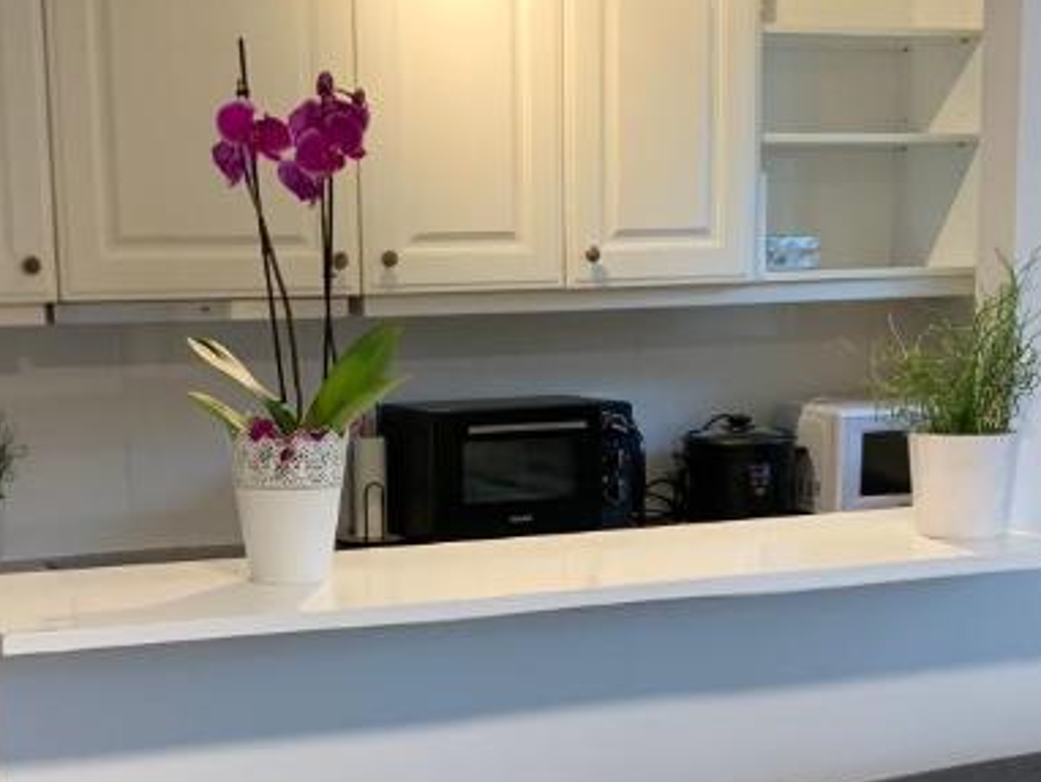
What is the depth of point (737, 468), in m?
4.55
